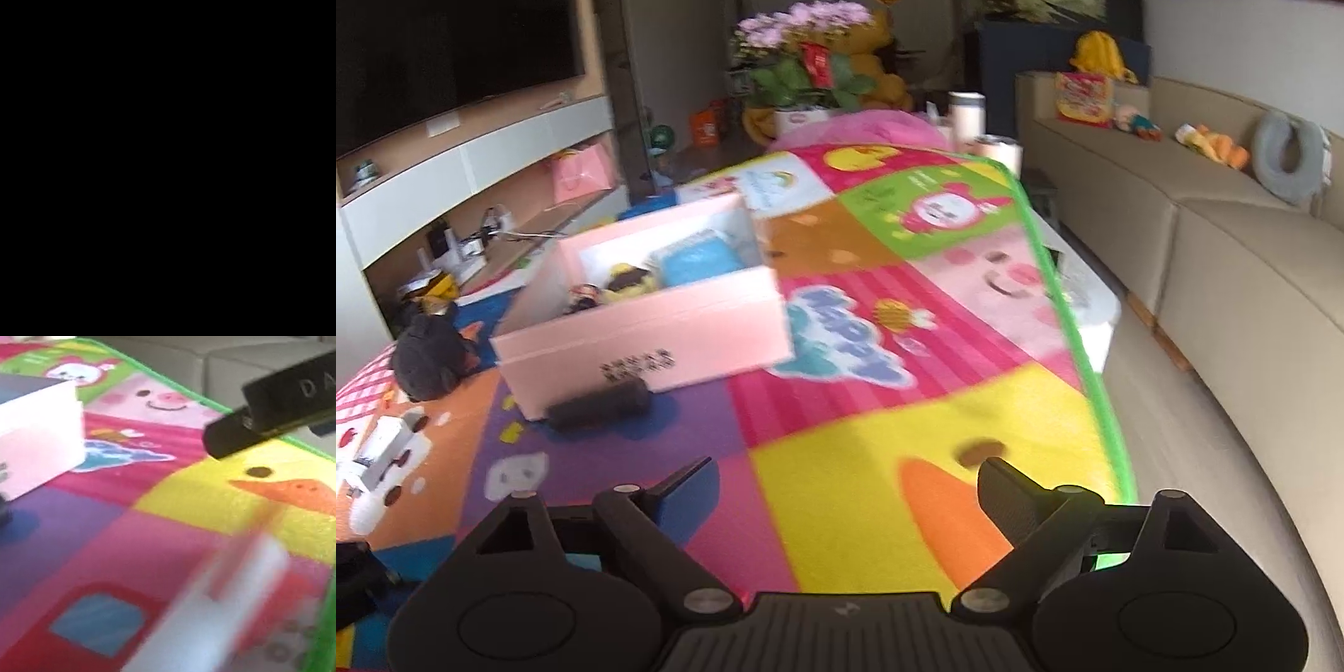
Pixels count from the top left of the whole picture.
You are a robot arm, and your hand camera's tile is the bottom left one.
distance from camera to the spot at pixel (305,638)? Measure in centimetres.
20.2 cm.
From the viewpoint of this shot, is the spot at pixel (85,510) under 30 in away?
Yes.
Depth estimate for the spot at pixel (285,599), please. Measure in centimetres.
22.6 cm.
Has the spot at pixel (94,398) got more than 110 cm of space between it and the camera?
No.
